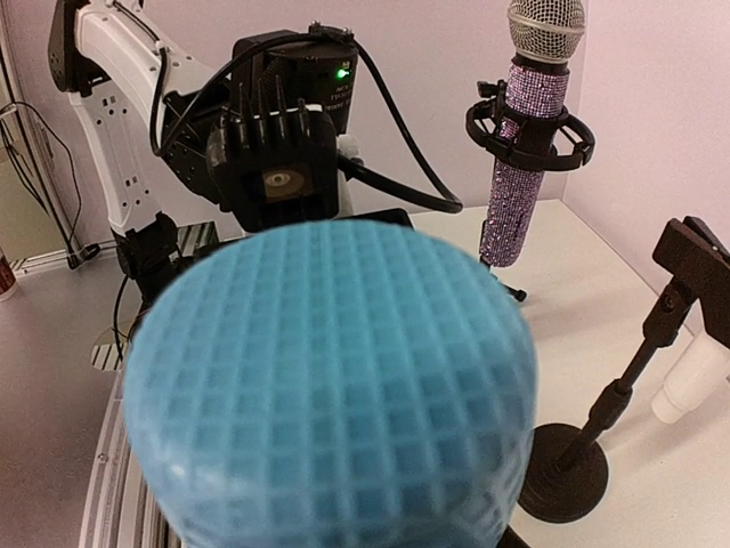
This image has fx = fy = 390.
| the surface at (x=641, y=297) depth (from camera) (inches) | 20.3 |
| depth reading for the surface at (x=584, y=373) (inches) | 16.6 |
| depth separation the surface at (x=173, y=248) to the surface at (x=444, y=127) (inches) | 6.4 |
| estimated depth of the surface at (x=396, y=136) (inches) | 26.1 |
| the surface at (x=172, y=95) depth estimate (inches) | 9.2 |
